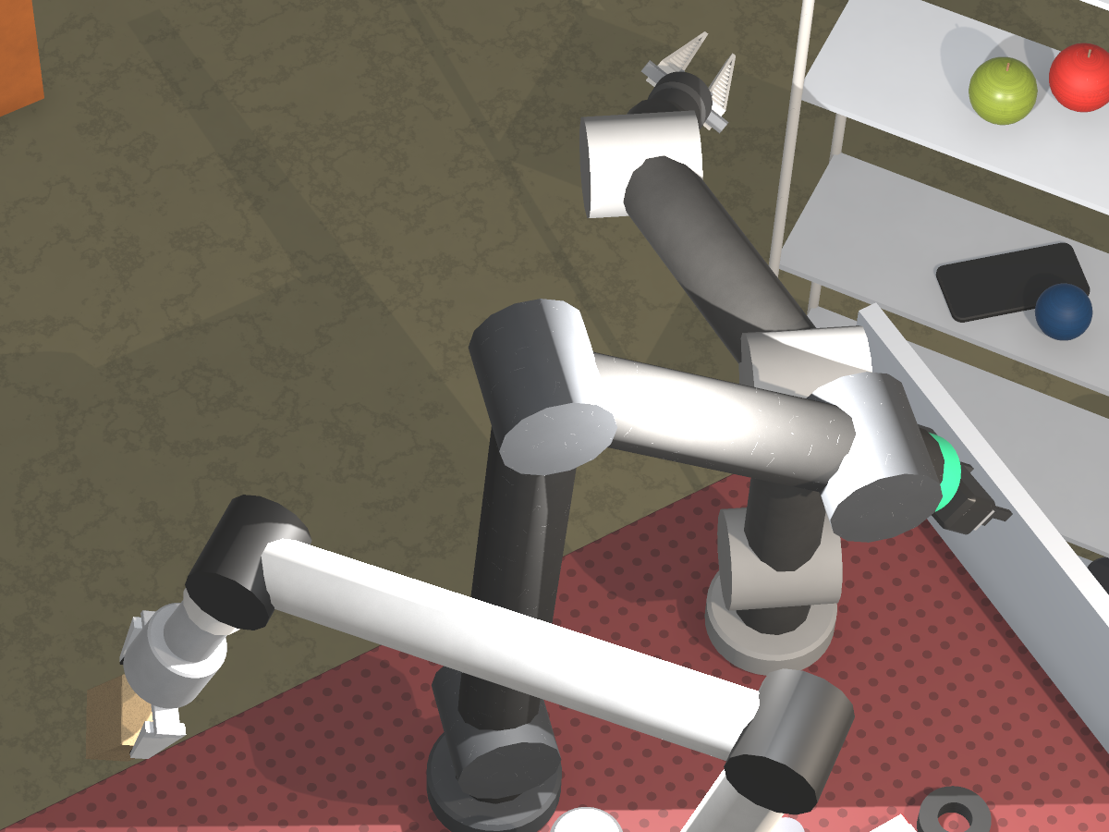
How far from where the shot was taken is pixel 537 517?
2.948 metres

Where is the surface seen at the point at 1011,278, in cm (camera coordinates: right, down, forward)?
(50.8, -15.3, 408.0)

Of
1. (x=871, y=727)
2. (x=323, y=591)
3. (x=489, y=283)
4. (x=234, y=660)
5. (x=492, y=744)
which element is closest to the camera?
(x=323, y=591)

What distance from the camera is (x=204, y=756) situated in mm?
3380

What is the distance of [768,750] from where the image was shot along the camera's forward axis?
2.627 metres

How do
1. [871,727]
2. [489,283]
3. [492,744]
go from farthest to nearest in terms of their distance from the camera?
[489,283] → [871,727] → [492,744]

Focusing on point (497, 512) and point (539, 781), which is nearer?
point (497, 512)

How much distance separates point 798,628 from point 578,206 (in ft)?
5.046

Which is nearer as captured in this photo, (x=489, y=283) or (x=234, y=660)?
(x=234, y=660)

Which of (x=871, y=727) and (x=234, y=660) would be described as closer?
(x=871, y=727)

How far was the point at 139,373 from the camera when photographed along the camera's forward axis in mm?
4709

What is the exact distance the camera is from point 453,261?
482.8cm

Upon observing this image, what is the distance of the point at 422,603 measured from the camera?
2780 millimetres

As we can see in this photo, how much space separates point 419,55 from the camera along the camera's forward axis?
502.9cm

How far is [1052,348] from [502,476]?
4.166ft

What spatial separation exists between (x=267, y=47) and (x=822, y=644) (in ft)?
6.103

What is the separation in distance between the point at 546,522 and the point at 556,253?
190.6 centimetres

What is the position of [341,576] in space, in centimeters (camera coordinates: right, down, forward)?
(-16.3, 12.3, 281.1)

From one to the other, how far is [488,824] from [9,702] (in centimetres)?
126.5

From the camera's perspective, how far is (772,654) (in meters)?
3.421

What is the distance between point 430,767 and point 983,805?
1.663ft

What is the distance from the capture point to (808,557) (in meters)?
3.338

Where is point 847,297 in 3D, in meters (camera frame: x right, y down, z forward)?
(0.385, -0.156, 4.814)
